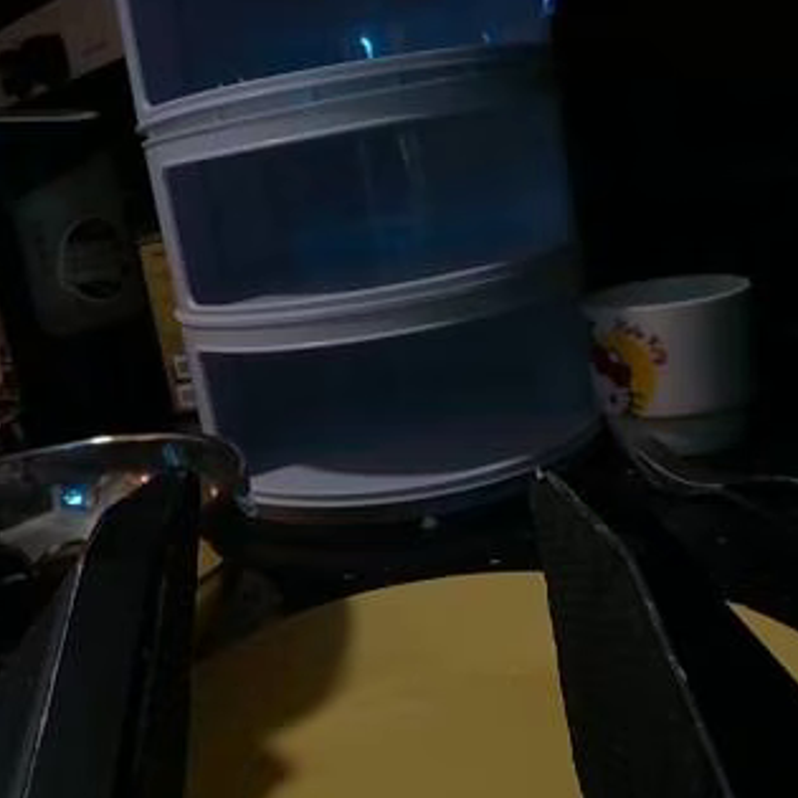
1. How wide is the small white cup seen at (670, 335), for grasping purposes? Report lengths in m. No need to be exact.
Approx. 0.07 m
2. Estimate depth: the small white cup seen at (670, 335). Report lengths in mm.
Approx. 503 mm
